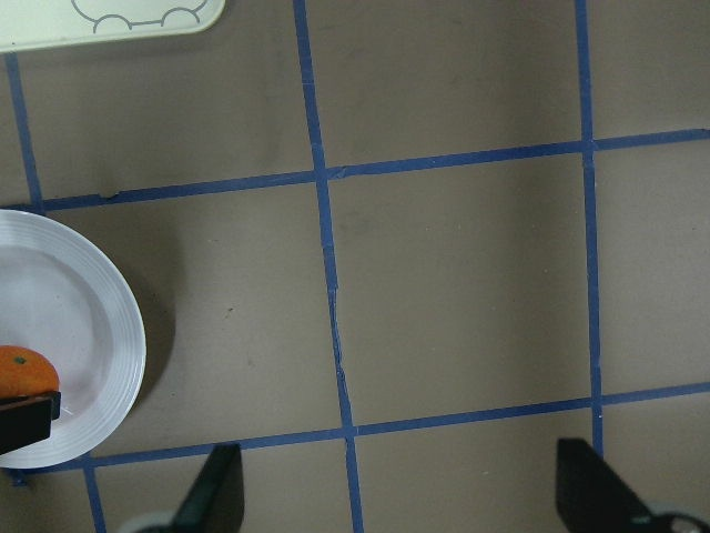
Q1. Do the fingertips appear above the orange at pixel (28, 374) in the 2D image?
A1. no

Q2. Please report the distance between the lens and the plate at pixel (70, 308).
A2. 0.454 m

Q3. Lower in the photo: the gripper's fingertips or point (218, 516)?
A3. point (218, 516)

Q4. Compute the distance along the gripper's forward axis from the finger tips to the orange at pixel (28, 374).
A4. 0.232 m

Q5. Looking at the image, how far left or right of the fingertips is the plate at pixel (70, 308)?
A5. left: 0.266 m

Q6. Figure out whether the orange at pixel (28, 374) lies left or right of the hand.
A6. left

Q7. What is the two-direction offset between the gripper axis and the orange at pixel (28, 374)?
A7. left: 0.267 m / down: 0.052 m

